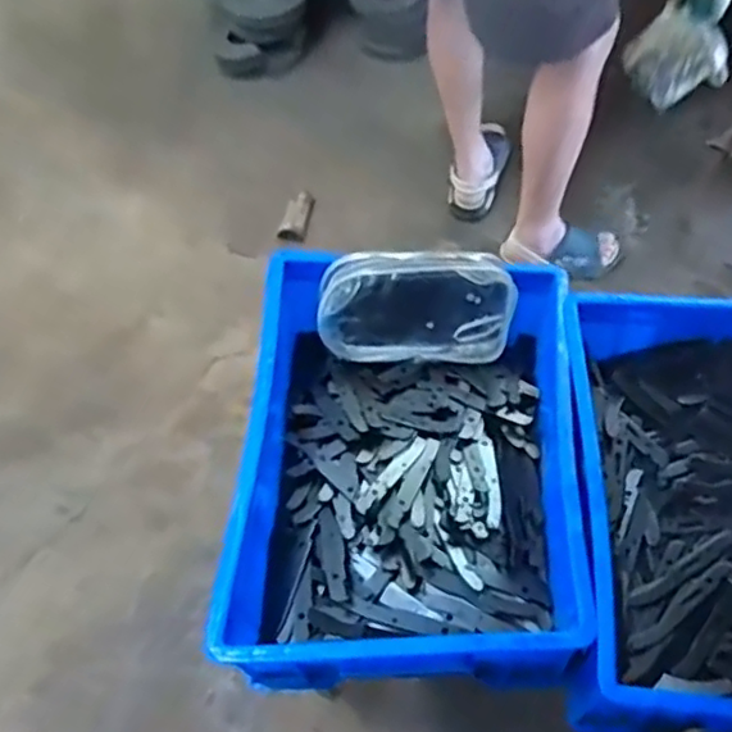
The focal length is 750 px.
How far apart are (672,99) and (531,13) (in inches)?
16.34

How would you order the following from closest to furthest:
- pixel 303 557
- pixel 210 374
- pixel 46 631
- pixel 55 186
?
1. pixel 303 557
2. pixel 46 631
3. pixel 210 374
4. pixel 55 186

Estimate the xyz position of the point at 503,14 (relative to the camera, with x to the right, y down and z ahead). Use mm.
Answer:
(241, -584, 1348)

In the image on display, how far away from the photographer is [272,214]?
2.157m

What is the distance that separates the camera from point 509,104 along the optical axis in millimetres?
1575

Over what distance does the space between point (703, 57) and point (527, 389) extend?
1085mm

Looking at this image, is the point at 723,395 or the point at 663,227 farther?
the point at 663,227

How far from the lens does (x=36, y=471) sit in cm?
158.6

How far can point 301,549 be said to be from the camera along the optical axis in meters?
0.685

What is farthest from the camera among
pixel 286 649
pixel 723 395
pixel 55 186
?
pixel 55 186

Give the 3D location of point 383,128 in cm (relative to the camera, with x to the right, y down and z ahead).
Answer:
(6.6, -66.1, 227.5)

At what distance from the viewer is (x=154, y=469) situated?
1576 mm

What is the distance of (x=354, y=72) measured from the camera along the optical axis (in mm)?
2209

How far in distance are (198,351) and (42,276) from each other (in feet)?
1.809

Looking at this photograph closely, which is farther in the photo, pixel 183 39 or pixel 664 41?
pixel 183 39

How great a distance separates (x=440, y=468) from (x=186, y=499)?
946 mm

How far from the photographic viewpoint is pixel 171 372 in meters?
1.673

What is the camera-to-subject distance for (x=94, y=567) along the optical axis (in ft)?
4.890

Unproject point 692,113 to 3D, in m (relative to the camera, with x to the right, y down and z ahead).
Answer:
(0.815, -0.615, 1.873)

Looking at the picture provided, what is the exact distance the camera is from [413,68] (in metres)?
2.232

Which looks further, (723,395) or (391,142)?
(391,142)

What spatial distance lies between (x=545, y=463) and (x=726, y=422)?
0.188 meters

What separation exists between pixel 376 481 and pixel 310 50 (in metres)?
1.747
